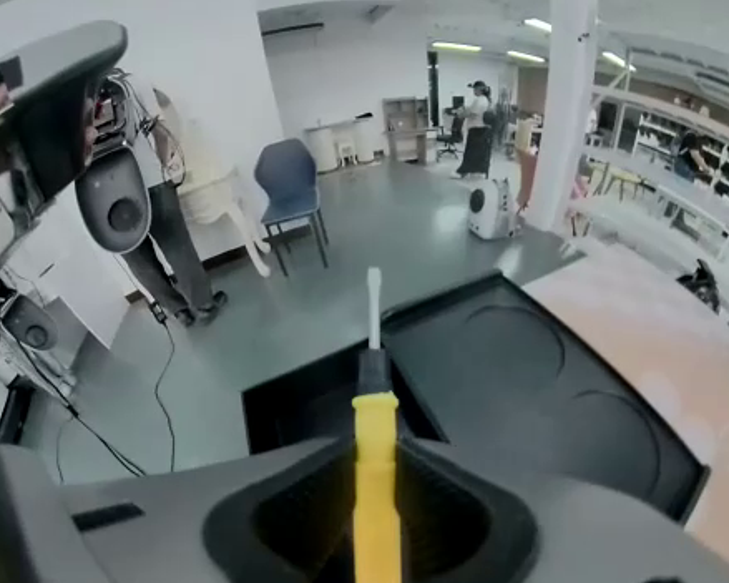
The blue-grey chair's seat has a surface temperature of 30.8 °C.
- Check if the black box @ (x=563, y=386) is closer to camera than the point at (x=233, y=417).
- Yes.
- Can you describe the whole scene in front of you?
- Your gripper is holding a flat-tipped screwdriver with a yellow handle, next to a black tray with round outlines on a pale table. Beyond it is a white-walled room with a grey-green floor, a blue-grey chair and some robotic equipment on the left. A person in dark trousers stands at the left, and others are further back among desks and shelves.
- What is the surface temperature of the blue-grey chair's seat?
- 30.8 °C
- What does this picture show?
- A gripper holds a yellow-handled screwdriver upright near a black tray, with a large workshop-like room and several people in the background.
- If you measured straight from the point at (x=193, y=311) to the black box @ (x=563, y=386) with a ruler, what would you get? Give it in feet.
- 6.3 feet.
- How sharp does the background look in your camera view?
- Somewhat soft and blurry
